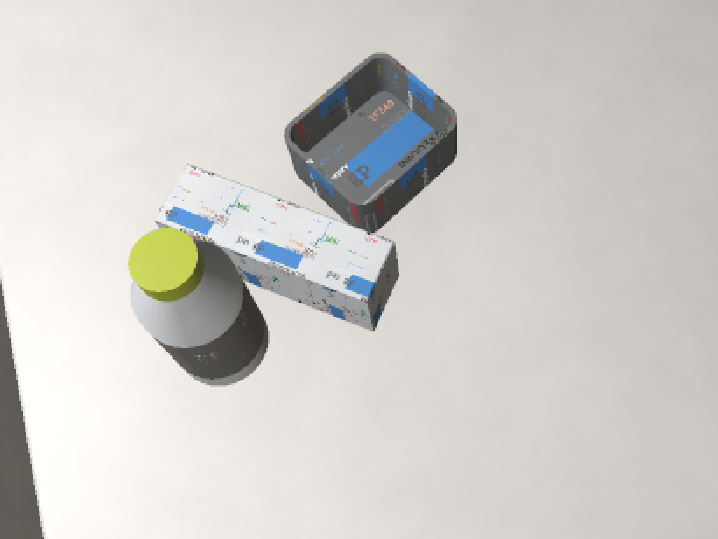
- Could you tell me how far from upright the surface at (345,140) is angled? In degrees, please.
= 90
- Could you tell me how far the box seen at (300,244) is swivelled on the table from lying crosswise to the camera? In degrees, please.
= 24
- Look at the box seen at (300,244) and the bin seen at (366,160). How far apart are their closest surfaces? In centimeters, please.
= 1.6
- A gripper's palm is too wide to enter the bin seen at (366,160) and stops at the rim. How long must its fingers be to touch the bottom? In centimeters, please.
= 3.8
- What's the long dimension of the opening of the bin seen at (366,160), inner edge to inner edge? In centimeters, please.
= 7.5
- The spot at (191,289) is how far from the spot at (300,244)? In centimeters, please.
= 8.5
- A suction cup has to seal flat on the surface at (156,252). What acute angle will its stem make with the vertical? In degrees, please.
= 0
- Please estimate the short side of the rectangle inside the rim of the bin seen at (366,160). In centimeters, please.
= 6.3
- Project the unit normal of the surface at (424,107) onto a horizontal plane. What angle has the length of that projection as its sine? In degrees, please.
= 89
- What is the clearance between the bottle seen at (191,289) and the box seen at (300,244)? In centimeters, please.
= 1.0
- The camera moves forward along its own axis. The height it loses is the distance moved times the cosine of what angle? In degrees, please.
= 21
